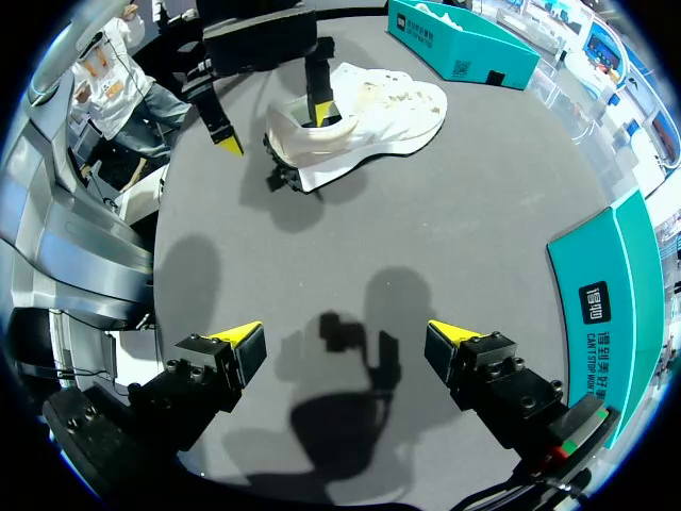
Question: For this image, determine the depth of the shoe seen at column 382, row 108.
Answer: 9 in

Question: Measured from the camera, is pixel column 391, row 368 farther than pixel column 279, row 241? Answer yes or no.
Answer: No

Question: Estimate how far from the lens pixel column 420, row 294 is.
Answer: 10 in

Question: Estimate the distance from the camera to pixel column 388, row 225.
Answer: 11 in

Question: camera to pixel column 478, row 257 distance pls
Answer: 10 in

Question: Give me the range from the camera to pixel column 298, row 323.
Answer: 9 in

